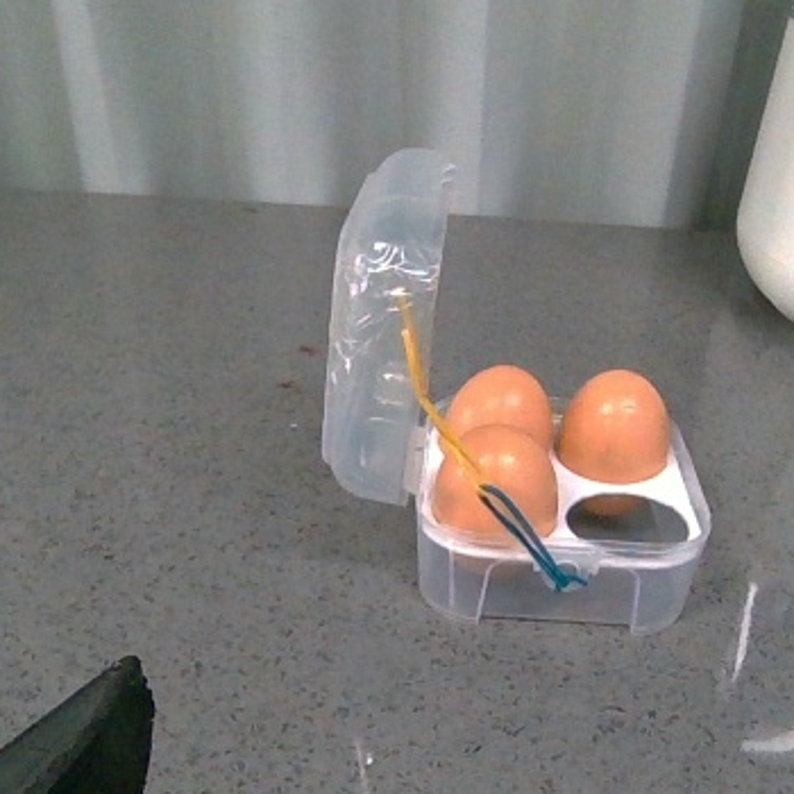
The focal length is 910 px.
Operator: By how much should the gripper move forward to bring its tips level with the box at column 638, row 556, in mm? Reply in plain English.
Robot: The box is 169 millimetres ahead.
Operator: Is the gripper going to be short of the egg at column 502, row 395 even after moving 100 millimetres in the direction it points? Answer yes or no.
Robot: Yes
Operator: Can you confirm the jaws are lined up with the egg at column 502, row 395 to within 30 millimetres? Answer yes or no.
Robot: No
Operator: The box on the left side of the tool? Answer yes or no.
Robot: No
